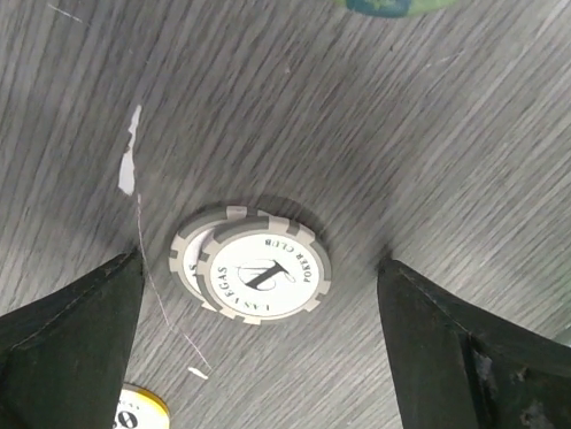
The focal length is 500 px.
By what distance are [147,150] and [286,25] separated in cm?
4.8

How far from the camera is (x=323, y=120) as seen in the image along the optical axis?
0.12 metres

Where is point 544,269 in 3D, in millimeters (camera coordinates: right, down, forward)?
(79, 17, 155)

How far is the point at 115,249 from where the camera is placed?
0.15 meters

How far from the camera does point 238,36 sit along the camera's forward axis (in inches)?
4.44

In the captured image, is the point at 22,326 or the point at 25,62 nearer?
the point at 22,326

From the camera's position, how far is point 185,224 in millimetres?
140

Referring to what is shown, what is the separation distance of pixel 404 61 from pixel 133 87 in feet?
0.21

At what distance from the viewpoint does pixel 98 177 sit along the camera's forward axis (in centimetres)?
13.3

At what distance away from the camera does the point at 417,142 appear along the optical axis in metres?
0.13

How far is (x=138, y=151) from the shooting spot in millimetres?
128

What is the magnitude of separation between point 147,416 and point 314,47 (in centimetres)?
15.0

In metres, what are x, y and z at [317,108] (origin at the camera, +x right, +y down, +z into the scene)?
(0.008, -0.026, 0.123)

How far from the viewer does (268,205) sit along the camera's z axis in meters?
0.14

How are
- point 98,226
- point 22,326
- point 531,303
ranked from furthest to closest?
point 531,303
point 98,226
point 22,326

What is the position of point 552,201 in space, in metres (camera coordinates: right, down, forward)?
(0.074, -0.004, 0.140)

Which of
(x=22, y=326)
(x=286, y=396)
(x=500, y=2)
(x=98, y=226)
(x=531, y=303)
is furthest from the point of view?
(x=286, y=396)

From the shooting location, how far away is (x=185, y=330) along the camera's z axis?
0.547ft

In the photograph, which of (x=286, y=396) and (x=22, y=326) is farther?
(x=286, y=396)

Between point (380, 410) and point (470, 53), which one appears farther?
point (380, 410)

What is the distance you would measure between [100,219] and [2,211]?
0.03 metres

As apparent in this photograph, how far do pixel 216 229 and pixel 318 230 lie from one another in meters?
0.03

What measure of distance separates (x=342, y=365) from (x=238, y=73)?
0.11 metres
